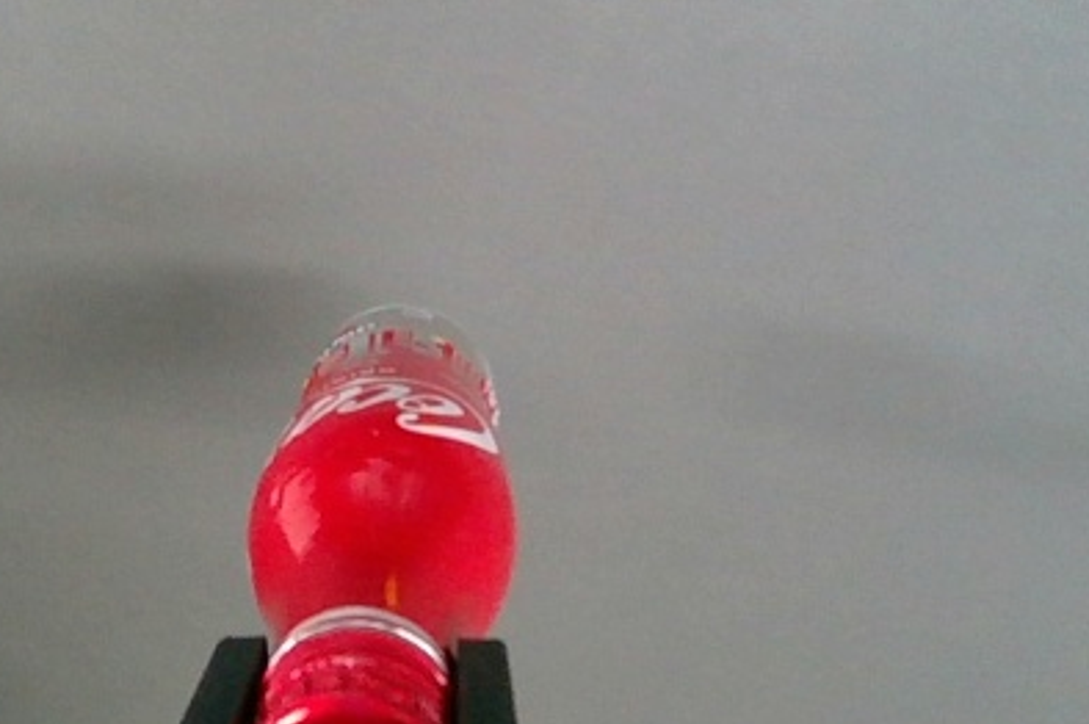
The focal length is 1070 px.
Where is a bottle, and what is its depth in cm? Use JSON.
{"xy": [380, 526], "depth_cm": 16.5}
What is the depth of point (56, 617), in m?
0.61
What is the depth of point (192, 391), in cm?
55.5
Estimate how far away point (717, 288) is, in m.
0.53
